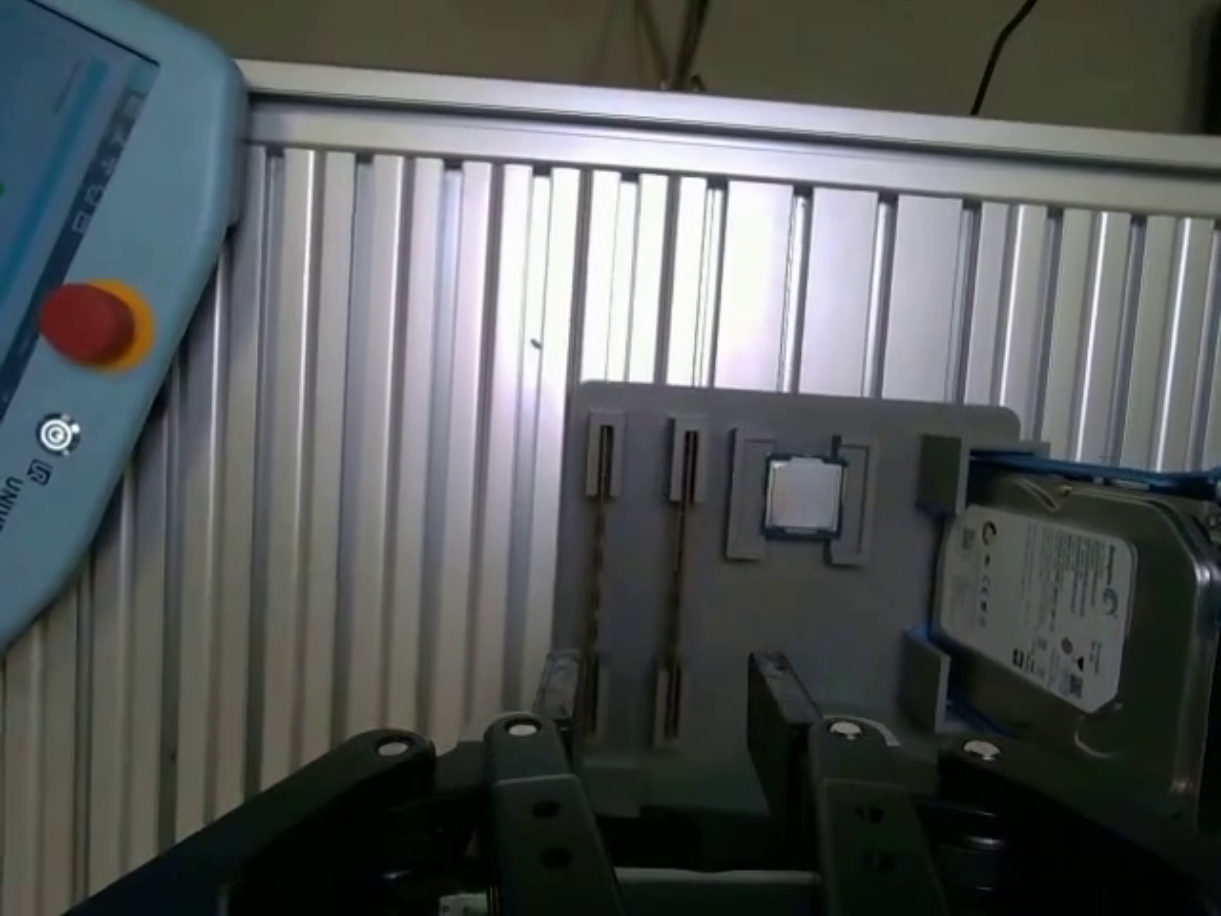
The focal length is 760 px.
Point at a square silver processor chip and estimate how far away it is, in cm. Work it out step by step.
Pixel: (804, 481)
Edges: (801, 536), (806, 456)
Apparent size = sqrt((806 - 801)**2 + (536 - 456)**2) = 80 px
Physical size ~ 3.6 cm
Distance from the camera = focal length * physical size / apparent size = 760 * 3.6 / 80 = 34.2 cm
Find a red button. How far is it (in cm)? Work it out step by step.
Pixel: (86, 323)
Edges: (76, 361), (99, 291)
Apparent size = sqrt((99 - 76)**2 + (361 - 291)**2) = 74 px
Physical size ~ 2.9 cm
Distance from the camera = focal length * physical size / apparent size = 760 * 2.9 / 74 = 29.8 cm
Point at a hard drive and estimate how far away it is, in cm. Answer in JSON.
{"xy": [1078, 586], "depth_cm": 25.0}
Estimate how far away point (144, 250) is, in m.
0.305
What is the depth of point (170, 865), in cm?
7.9
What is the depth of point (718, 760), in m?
0.351
